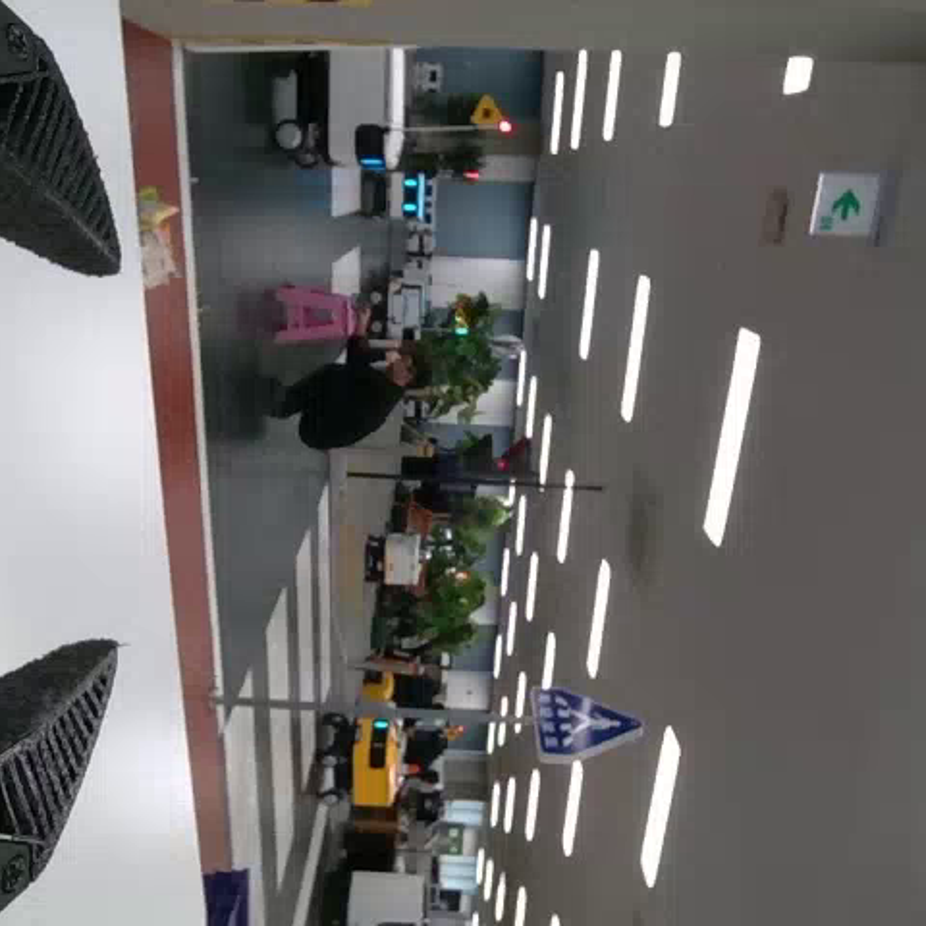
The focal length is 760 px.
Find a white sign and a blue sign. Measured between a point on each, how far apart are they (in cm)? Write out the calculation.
White sign: pixel (847, 197), depth ~ 285.2 cm
Blue sign: pixel (577, 728), depth ~ 349.3 cm
Gap across the image ~ 241.3 cm
Depth gap = 349.3 - 285.2 = 64.1 cm
Straight-line distance = sqrt(gap across the image**2 + depth gap**2) = sqrt(241.3**2 + 64.1**2) = 249.7 cm
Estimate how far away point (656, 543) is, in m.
5.835
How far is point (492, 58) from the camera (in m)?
9.973
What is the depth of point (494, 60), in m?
9.979
